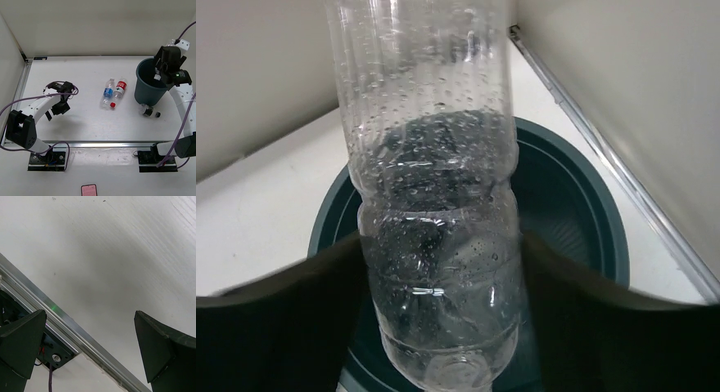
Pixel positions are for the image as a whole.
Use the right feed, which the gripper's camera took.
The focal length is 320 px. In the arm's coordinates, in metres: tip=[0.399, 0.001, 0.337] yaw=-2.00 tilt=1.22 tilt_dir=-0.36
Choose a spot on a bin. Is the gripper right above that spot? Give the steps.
Bin: pixel (589, 212)
Going straight down, the gripper lands at: (444, 236)
Offset right in the image ~ 0.087 m
Offset up in the image ~ 0.034 m
Image right, in the arm's axes = (cos(yaw), sin(yaw)) = (cos(-2.00), sin(-2.00)) = (-0.416, -0.909)
Image up, in the arm's axes = (-sin(yaw), cos(yaw)) = (0.909, -0.416)
Move = offset right * image right + offset up * image up = 0.087 * (-0.416, -0.909) + 0.034 * (0.909, -0.416) = (-0.005, -0.093) m
Target = tip + move = (0.399, 0.001) + (-0.005, -0.093) = (0.394, -0.092) m
Length of the move = sqrt((-0.005)**2 + (-0.093)**2) = 0.093 m
Lined up (within 0.02 m)? 0.093 >= 0.02, so no
